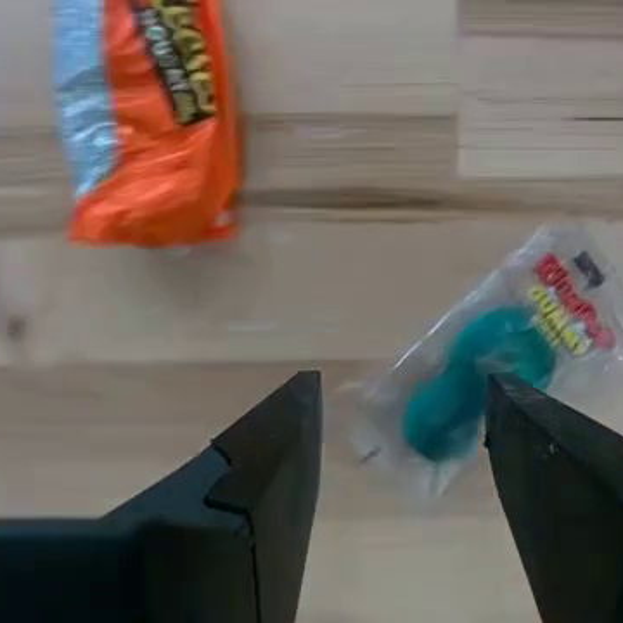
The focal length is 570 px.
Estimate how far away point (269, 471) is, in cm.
6.8
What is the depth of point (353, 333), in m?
0.139
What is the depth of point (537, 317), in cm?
13.6
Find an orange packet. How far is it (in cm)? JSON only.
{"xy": [151, 111], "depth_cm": 11.6}
